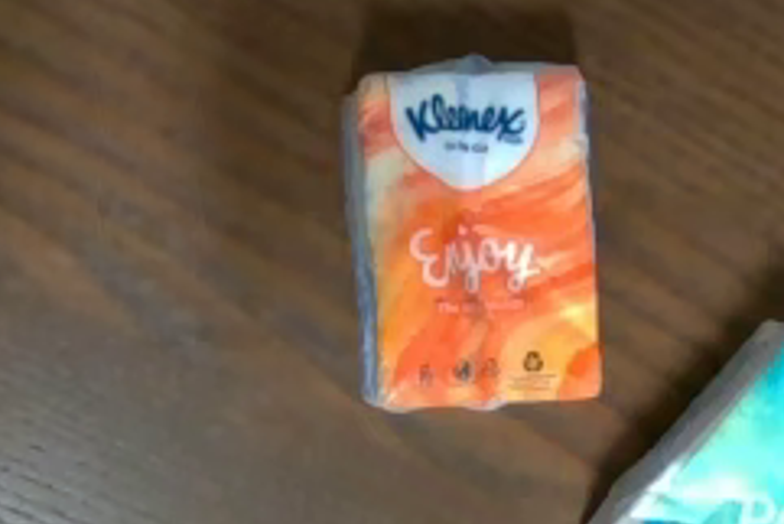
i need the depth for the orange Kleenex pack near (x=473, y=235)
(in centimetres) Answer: It's roughly 23.2 centimetres from the lens.
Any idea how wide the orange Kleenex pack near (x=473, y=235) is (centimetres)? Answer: The orange Kleenex pack near (x=473, y=235): about 5.4 centimetres.
